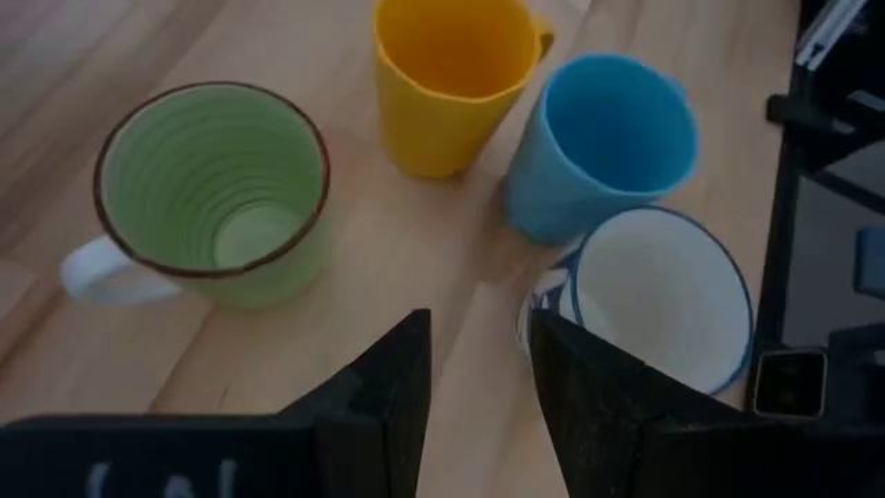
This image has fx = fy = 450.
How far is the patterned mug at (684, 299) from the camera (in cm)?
19.6
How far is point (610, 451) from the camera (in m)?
0.066
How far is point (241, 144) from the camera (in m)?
0.207
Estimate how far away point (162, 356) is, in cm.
24.6
